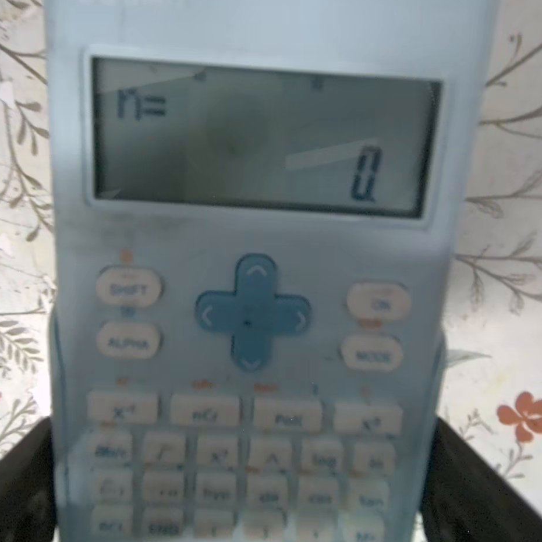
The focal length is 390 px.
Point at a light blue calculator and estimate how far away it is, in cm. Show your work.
Location: (265, 89)
Edge pixels: (57, 255), (451, 255)
Apparent size = 451 - 57 = 394 px
Actual size: about 7.0 cm
Depth = focal length * actual size / apparent size = 390 * 7.0 / 394 = 6.9 cm
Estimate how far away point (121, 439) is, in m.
0.075
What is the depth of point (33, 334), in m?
0.156
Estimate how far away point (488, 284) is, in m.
0.138
